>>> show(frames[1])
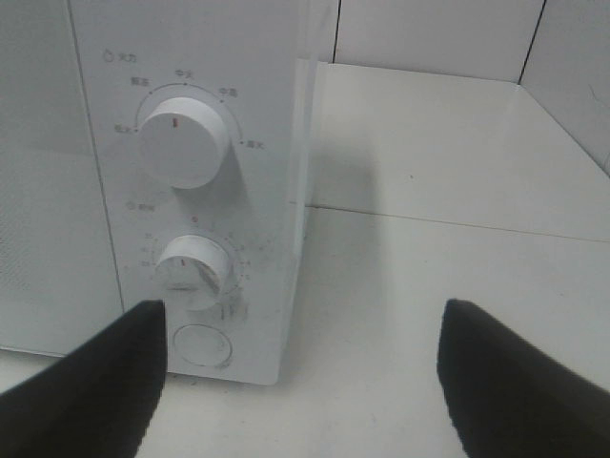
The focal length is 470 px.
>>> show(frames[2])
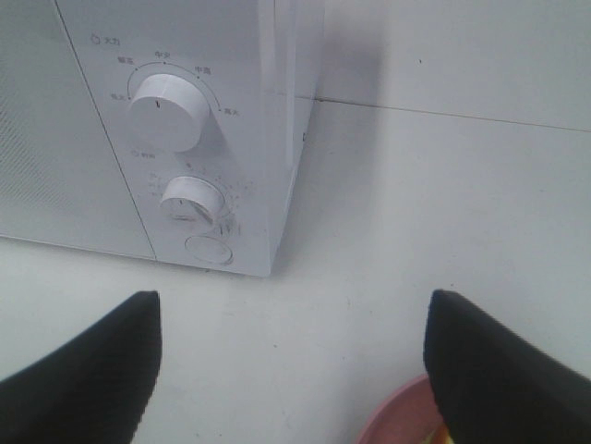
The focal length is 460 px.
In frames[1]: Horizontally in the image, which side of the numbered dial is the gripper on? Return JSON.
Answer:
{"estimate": "right"}
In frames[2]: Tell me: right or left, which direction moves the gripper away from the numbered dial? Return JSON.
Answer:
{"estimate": "right"}
